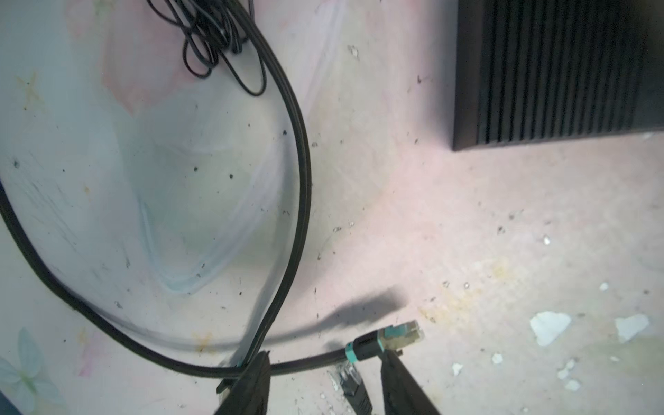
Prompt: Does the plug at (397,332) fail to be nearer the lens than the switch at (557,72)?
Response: Yes

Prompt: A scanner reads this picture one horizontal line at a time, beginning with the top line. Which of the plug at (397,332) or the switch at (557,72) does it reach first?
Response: The switch

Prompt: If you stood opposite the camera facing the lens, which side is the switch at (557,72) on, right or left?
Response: Left

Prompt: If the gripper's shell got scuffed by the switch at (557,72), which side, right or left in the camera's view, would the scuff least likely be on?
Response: Left

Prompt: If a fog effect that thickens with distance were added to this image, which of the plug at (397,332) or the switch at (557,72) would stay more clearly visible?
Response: The switch

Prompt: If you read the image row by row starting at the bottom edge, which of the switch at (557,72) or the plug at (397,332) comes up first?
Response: The plug

